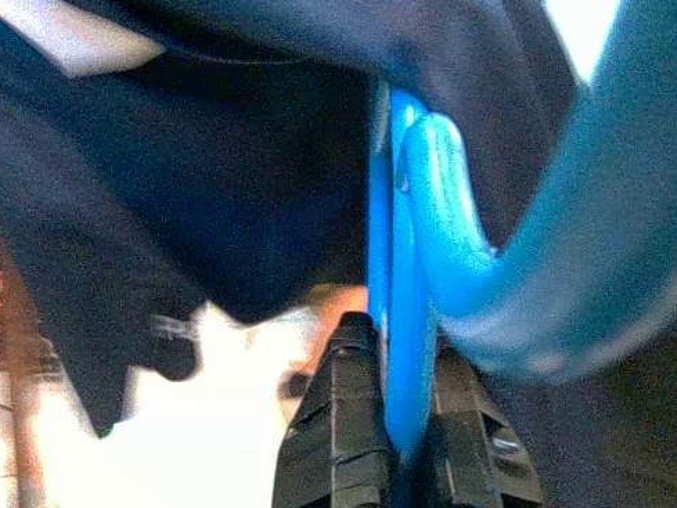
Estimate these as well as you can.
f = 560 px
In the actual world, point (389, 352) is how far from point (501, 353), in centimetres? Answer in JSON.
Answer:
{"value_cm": 1.5}
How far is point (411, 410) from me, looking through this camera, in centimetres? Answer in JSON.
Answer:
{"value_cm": 7.0}
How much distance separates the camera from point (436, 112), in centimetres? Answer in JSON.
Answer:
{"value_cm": 8.8}
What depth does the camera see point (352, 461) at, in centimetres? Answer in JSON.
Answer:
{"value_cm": 6.6}
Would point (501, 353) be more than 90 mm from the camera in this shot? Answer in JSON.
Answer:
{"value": false}
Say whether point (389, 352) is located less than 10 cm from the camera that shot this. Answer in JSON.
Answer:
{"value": true}
